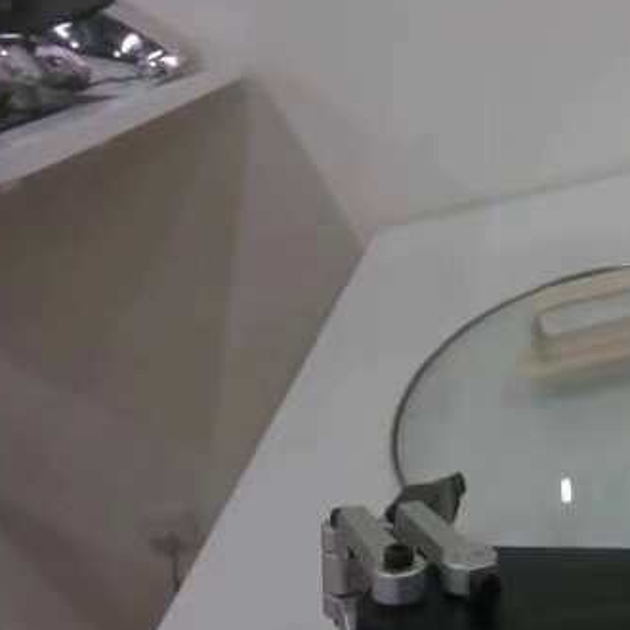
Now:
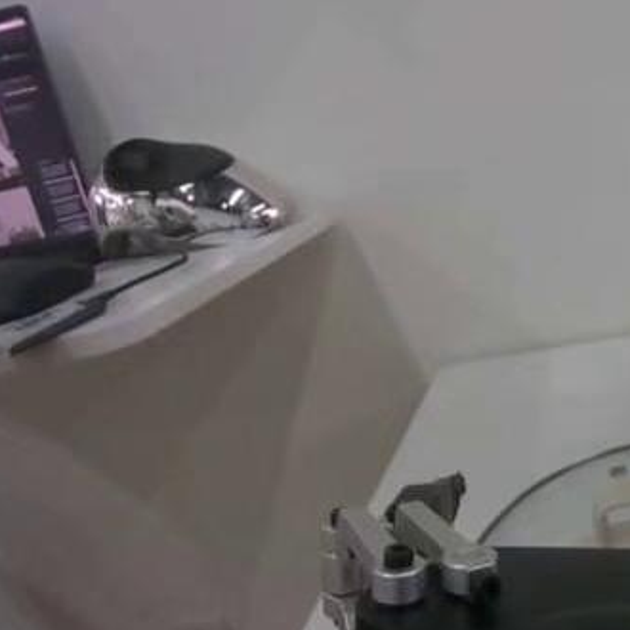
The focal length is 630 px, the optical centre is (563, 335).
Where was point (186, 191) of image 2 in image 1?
[66, 35]
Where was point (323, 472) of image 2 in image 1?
[266, 350]
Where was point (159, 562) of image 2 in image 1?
[108, 455]
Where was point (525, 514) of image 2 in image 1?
[464, 347]
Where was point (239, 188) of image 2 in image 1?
[129, 32]
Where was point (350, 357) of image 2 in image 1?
[280, 227]
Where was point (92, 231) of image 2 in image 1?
out of view
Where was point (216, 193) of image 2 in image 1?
[102, 37]
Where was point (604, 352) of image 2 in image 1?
[542, 202]
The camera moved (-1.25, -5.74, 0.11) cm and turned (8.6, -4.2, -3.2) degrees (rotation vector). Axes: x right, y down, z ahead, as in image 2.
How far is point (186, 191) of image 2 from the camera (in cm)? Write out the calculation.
Same point in image 1: (66, 35)
Lens distortion: too large to triangulate
Depth by eye ≈ 60.5 cm
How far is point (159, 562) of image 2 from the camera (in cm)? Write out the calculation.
Same point in image 1: (108, 455)
Lens distortion: too large to triangulate
Depth by eye ≈ 91.0 cm
